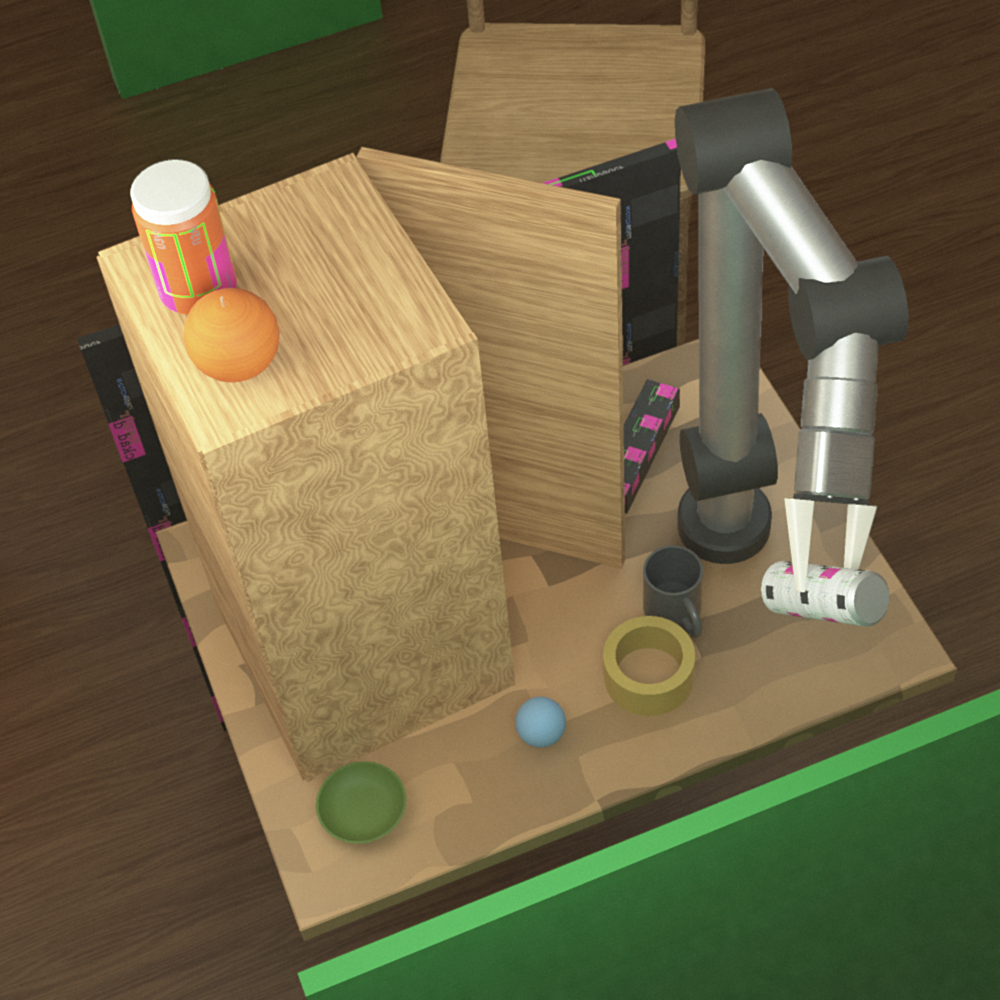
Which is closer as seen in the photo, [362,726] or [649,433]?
[362,726]

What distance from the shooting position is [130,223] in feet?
12.303

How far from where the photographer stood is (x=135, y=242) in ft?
5.680

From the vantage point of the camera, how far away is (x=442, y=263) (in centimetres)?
186.6

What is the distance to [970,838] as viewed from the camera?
5.557 feet

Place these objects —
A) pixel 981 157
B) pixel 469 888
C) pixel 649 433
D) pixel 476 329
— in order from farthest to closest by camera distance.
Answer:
pixel 981 157 > pixel 469 888 > pixel 649 433 > pixel 476 329

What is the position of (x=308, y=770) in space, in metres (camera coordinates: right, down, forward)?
(-0.212, 0.300, 2.047)

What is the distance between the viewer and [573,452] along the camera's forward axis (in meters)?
2.049

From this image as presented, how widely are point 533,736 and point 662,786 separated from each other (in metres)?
0.153

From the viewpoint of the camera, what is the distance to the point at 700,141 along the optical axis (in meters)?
1.740

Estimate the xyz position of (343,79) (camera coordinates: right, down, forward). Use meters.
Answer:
(-0.336, -0.903, 3.967)

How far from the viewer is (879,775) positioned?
4.917 ft

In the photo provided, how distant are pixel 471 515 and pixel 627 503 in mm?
445

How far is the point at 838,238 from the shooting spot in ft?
5.831

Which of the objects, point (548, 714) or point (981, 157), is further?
point (981, 157)

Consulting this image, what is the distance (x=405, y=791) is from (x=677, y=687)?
1.057 ft

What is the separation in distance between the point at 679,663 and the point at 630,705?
84 millimetres
